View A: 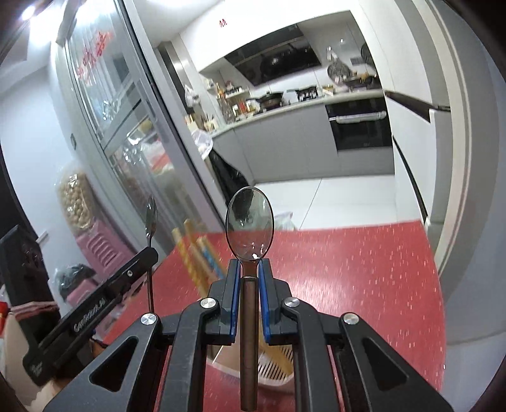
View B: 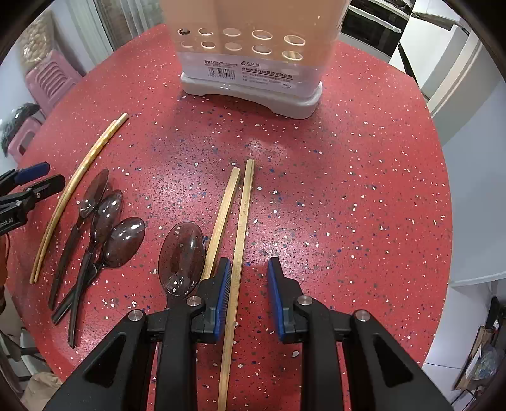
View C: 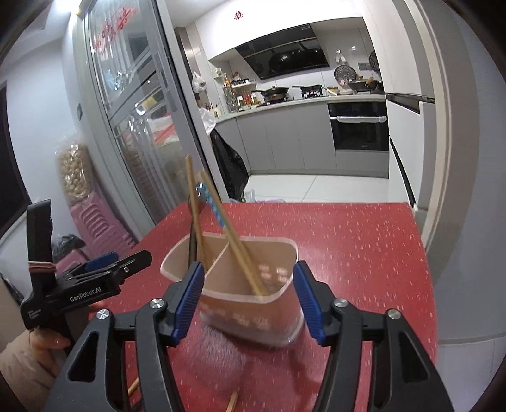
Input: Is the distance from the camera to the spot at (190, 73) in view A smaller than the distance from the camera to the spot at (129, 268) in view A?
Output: No
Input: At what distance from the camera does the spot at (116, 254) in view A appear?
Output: 1.23 m
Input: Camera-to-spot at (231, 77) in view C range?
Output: 2.12 m
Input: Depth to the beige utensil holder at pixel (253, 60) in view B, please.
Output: 0.12 m
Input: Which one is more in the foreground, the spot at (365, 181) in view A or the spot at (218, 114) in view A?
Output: The spot at (365, 181) in view A
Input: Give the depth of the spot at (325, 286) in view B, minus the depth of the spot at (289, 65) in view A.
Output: -1.53 m
